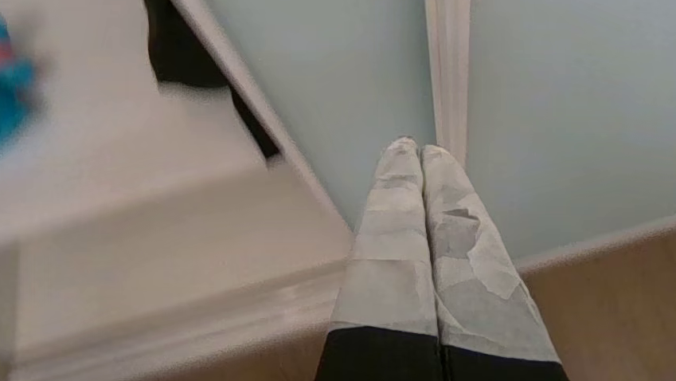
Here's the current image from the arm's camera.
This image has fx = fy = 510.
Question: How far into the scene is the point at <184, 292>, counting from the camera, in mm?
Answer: Roughly 1097 millimetres from the viewpoint.

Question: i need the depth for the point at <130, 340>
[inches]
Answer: It's about 42.6 inches away.

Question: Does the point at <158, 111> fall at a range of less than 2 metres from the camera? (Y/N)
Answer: Y

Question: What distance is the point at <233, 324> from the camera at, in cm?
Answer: It's about 104.5 centimetres away.

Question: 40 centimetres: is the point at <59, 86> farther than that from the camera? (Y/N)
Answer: Y

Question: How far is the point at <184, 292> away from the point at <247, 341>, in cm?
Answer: They're about 18.1 centimetres apart.

